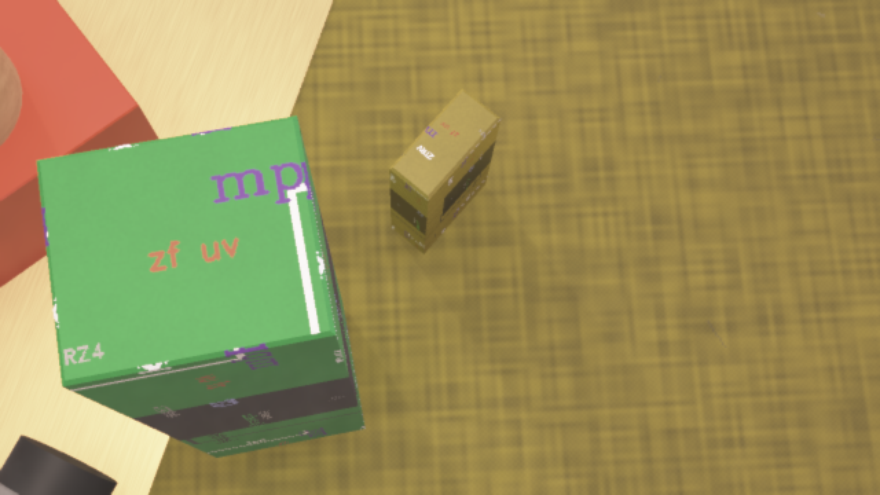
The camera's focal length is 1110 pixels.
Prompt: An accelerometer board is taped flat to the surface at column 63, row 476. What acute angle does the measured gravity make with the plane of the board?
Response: 70 deg

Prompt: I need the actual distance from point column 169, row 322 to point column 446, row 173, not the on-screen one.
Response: 0.129 m

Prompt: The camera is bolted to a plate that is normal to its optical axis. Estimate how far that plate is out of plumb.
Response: 75 deg

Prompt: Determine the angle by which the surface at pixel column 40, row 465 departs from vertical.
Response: 83 deg

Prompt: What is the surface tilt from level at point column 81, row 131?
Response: 1 deg

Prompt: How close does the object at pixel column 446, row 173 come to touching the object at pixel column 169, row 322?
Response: 0.029 m

